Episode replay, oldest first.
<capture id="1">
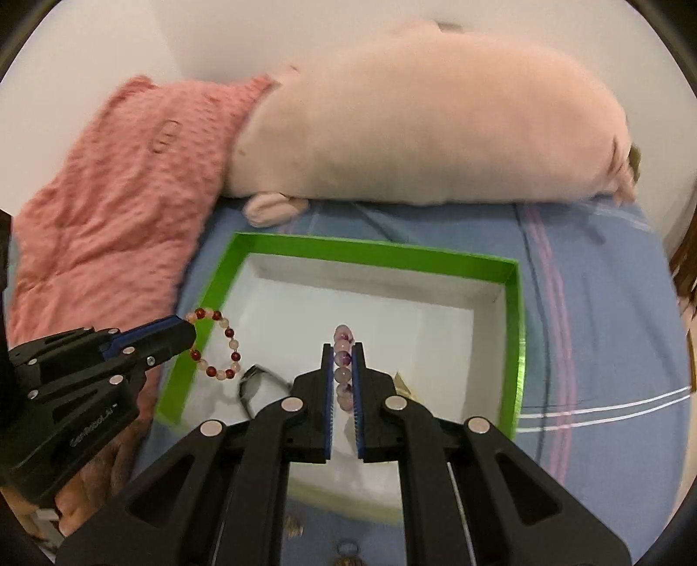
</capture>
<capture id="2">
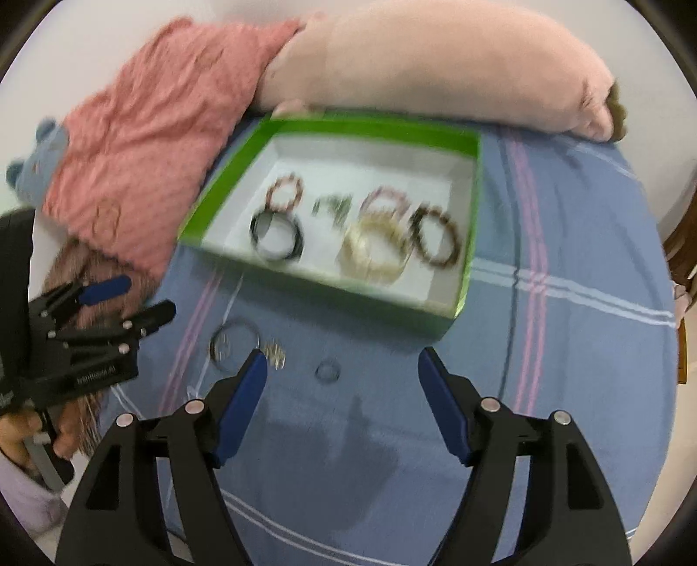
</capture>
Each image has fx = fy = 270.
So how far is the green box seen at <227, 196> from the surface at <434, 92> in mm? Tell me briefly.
approx 312 millimetres
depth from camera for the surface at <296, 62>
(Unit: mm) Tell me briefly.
326 millimetres or so.
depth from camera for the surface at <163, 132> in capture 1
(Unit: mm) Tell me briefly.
273 millimetres.
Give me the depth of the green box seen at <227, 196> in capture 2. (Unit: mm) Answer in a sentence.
I'd say 292 millimetres.
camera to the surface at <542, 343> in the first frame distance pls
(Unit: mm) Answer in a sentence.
I'd say 209 millimetres.
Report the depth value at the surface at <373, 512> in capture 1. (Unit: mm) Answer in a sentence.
The camera is 150 millimetres from the surface at <373, 512> in capture 1.
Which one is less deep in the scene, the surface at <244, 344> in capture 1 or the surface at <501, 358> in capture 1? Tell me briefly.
Should be the surface at <501, 358> in capture 1.
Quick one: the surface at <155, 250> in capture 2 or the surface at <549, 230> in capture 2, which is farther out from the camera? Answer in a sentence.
I think the surface at <155, 250> in capture 2.
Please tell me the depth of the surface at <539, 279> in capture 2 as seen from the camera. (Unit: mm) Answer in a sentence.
I'd estimate 227 millimetres.
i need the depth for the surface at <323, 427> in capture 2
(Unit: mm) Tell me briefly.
Roughly 212 millimetres.
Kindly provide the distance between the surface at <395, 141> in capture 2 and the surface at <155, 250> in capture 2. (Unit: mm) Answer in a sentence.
It's about 333 millimetres.
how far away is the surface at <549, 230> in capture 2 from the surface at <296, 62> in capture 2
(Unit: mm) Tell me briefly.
Around 451 millimetres, point to point.
